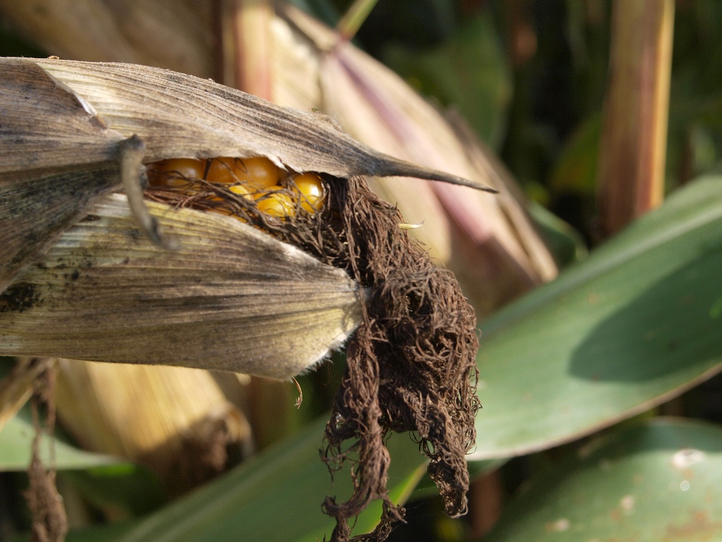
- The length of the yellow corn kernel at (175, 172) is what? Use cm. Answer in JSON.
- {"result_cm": 1.0}
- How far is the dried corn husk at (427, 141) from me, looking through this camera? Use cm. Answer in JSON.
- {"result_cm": 29.0}
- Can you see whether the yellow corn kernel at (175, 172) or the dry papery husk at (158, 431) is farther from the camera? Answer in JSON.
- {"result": "dry papery husk"}
